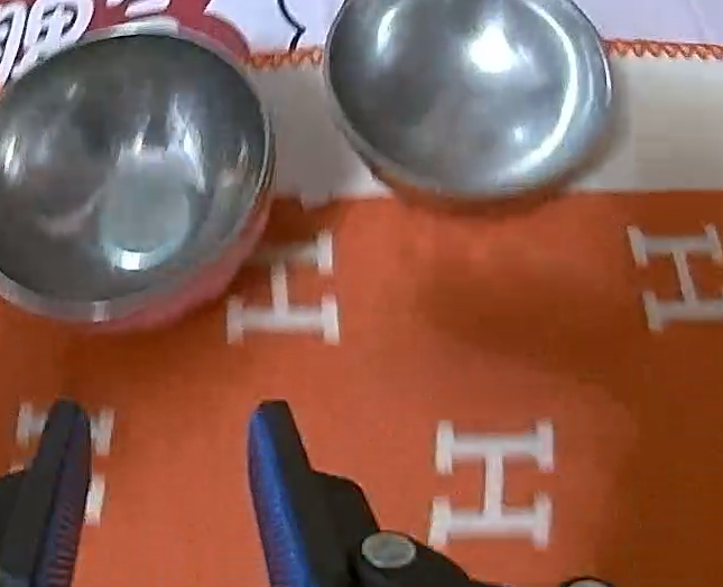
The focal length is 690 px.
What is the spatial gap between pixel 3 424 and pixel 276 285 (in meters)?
0.13

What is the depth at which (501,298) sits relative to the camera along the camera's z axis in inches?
10.79

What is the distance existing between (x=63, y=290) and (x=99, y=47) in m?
0.10

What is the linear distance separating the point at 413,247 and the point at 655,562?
0.16m

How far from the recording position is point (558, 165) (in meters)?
0.23

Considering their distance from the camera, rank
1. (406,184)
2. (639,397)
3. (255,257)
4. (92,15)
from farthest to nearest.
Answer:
(92,15), (255,257), (639,397), (406,184)

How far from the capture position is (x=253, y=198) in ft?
0.73

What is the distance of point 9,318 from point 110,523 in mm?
106

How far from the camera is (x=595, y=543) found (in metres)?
0.24

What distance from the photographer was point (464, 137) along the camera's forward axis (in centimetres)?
26.1

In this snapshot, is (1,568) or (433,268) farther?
(433,268)

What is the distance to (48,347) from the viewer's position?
27.5 centimetres

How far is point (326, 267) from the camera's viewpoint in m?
0.28

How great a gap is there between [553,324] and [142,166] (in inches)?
6.94

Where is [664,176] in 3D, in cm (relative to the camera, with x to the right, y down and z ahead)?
(14.1, -4.8, 28.8)

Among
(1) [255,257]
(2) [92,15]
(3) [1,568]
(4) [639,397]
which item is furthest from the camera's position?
(2) [92,15]

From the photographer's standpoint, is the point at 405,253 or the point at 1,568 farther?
the point at 405,253

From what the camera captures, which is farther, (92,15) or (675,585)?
(92,15)

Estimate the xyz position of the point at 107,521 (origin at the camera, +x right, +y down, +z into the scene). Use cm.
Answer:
(-9.7, 9.3, 25.0)

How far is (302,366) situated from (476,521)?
0.09m

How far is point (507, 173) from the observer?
245 mm

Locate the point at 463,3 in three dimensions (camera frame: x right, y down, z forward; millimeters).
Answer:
(47, -115, 262)

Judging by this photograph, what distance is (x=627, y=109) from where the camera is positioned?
0.985 ft
